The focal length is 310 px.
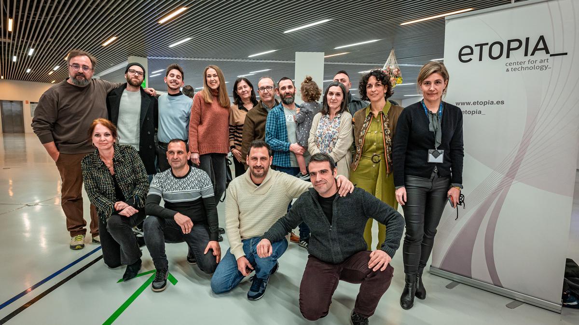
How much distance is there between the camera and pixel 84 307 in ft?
6.50

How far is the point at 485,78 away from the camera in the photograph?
7.20 ft

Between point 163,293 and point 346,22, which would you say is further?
point 346,22

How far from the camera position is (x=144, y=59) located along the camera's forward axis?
10641 mm

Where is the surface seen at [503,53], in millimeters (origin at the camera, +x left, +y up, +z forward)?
(-1468, 751, 2123)

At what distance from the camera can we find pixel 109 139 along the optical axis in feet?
8.14

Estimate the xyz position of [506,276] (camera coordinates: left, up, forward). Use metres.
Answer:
(-1.53, -0.80, 2.18)

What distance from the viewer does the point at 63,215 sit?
12.8 feet

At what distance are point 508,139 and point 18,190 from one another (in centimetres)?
669

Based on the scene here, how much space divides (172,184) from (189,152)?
1.97 ft

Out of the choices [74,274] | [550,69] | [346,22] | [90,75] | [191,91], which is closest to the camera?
[550,69]

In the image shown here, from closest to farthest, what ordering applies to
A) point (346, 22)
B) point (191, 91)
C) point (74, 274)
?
point (74, 274)
point (191, 91)
point (346, 22)

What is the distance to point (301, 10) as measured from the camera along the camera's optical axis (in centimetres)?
644

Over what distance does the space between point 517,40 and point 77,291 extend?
3.47m

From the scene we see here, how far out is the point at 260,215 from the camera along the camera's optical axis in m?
2.25

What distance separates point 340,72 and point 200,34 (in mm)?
6388

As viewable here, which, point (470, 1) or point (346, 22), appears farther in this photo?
point (346, 22)

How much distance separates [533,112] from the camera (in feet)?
6.68

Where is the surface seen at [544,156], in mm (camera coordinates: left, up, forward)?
(-1659, 41, 2010)

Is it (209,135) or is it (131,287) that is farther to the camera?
(209,135)

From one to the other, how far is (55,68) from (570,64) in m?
18.2

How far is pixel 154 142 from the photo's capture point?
122 inches

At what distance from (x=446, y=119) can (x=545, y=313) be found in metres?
1.40
